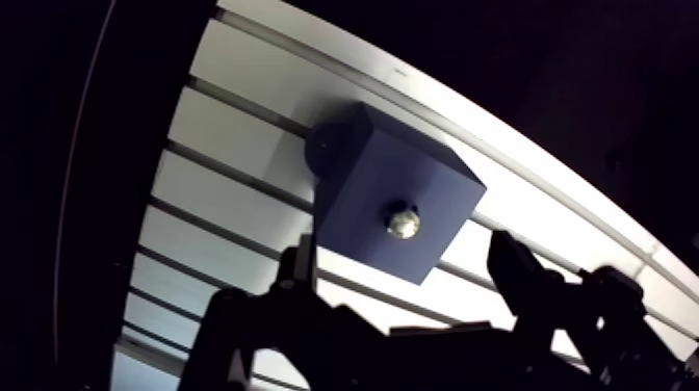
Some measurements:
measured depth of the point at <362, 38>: 247 millimeters
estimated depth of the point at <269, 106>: 262 millimeters
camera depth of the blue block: 216 millimeters
